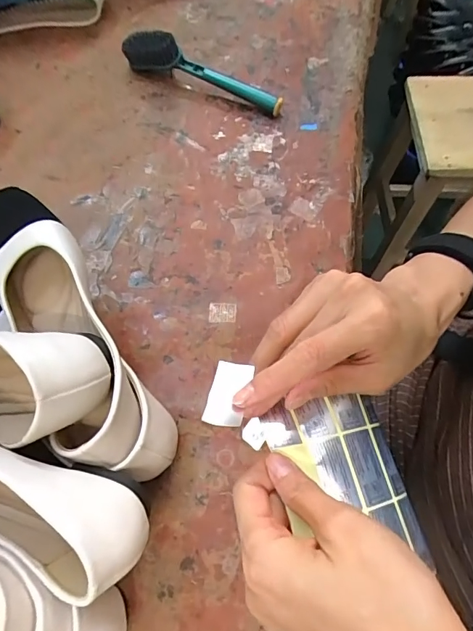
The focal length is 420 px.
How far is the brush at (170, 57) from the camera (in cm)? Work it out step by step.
Edge pixels: (121, 44), (282, 99)
Actual size across the line of sight ≈ 20.5 cm
Apparent size = √((282 − 121)² + (99 − 44)²) = 170 px
Distance from the camera = focal length × actual size / apparent size = 420 × 20.5 / 170 = 50.6 cm
